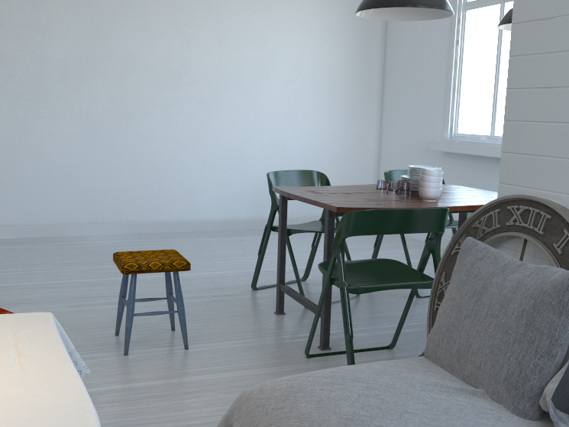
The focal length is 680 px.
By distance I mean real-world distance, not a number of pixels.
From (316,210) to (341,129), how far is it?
1088mm

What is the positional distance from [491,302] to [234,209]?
6.13m

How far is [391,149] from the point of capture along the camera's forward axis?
28.5 ft

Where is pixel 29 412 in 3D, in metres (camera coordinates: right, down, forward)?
(-0.63, 0.50, 1.66)

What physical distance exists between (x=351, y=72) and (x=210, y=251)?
3.18 metres

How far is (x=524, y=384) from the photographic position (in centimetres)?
219

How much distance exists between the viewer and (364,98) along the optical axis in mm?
8793

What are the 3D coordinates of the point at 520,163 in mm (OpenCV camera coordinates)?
(1083, -228, 3143)

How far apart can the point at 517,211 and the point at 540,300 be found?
2.99ft

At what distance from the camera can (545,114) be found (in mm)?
2990

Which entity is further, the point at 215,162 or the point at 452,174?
the point at 215,162

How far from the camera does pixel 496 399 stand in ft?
7.39

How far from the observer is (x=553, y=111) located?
295 centimetres

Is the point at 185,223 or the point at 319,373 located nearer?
the point at 319,373

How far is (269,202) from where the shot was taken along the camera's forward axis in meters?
8.52

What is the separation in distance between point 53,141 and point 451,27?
455 centimetres

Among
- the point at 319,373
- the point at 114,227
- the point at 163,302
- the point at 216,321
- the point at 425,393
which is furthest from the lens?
the point at 114,227

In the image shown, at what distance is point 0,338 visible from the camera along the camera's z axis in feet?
7.21

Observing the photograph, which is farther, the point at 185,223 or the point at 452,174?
the point at 185,223

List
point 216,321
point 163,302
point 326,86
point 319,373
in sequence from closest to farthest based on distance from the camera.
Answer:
point 319,373 < point 216,321 < point 163,302 < point 326,86

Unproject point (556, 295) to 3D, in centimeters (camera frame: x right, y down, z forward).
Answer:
(87, 27, 220)

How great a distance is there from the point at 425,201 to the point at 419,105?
389 centimetres

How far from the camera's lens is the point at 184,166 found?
317 inches
